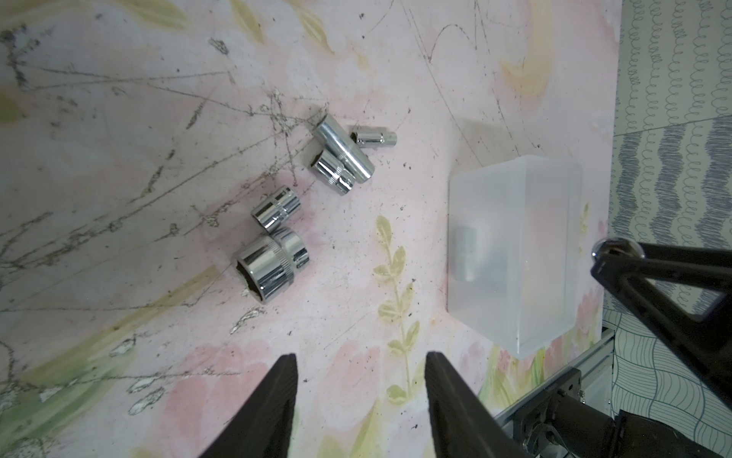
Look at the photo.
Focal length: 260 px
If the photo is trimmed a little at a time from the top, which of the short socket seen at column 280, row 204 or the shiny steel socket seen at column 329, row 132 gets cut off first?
the shiny steel socket
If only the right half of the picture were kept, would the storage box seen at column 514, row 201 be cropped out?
no
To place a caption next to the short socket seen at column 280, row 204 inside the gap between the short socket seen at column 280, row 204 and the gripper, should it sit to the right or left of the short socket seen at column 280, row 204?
right
